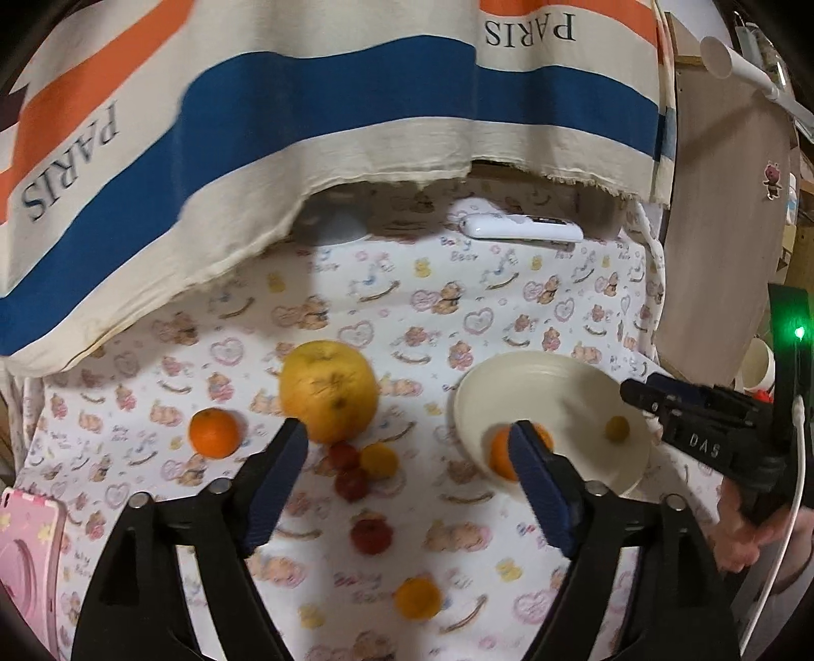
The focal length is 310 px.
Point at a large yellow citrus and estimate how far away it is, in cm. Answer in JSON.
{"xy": [329, 386], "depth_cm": 22.6}
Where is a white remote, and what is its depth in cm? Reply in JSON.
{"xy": [478, 226], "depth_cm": 28.5}
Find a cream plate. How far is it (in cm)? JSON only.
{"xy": [572, 398], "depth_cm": 29.5}
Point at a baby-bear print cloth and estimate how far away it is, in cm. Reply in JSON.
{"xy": [425, 299], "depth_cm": 30.6}
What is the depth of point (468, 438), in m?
0.245
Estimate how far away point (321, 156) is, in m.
0.194
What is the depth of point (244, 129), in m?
0.117
